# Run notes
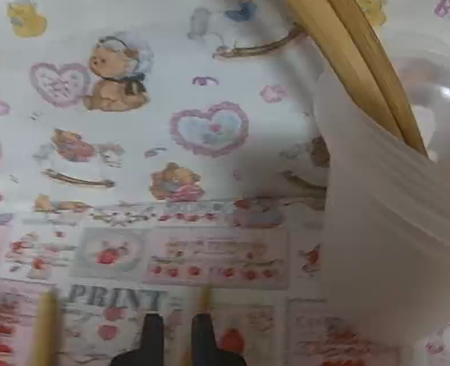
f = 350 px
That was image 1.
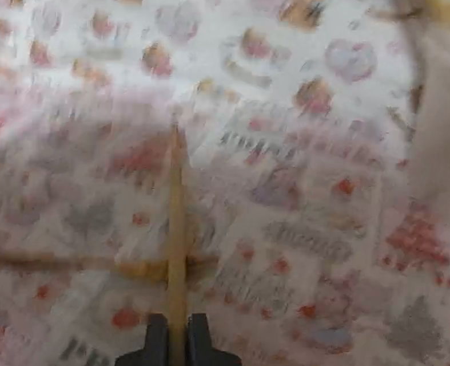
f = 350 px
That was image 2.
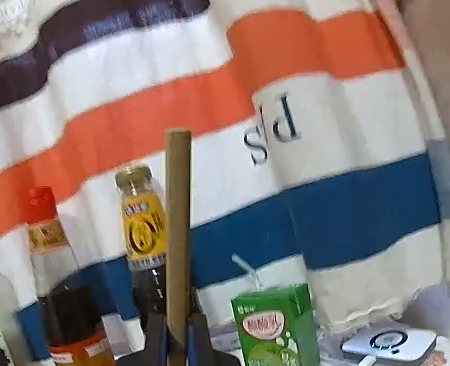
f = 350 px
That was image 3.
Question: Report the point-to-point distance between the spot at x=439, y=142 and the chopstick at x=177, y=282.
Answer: 24.9 centimeters

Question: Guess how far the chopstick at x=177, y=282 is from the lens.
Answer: 10.1 centimeters

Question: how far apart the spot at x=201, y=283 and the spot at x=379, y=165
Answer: 20.2 centimeters

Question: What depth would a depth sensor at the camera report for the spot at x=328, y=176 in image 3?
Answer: 24.4 centimeters

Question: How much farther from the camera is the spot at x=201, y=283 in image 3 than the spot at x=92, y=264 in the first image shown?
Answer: 16.2 centimeters

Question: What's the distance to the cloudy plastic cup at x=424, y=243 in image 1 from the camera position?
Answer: 7.5 centimeters

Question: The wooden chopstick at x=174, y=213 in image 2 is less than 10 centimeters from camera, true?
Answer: No

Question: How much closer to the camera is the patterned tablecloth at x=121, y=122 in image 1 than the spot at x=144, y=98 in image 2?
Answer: 13.0 centimeters

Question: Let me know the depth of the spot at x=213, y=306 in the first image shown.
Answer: 15.3 centimeters

